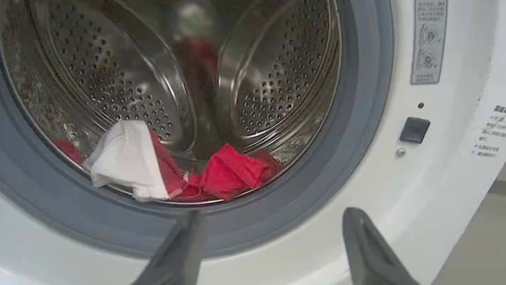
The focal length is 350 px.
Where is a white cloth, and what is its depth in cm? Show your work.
Pixel: (122, 162)
Opposite edges: (91, 175), (156, 156)
Size in the image = √((156 − 91)² + (175 − 156)²) = 68 px
Actual size ≈ 6.9 cm
Depth = focal length × actual size / size in the image = 350 × 6.9 / 68 = 35.5 cm
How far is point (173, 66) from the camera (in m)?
0.600
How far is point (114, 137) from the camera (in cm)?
36.9
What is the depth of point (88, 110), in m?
0.626
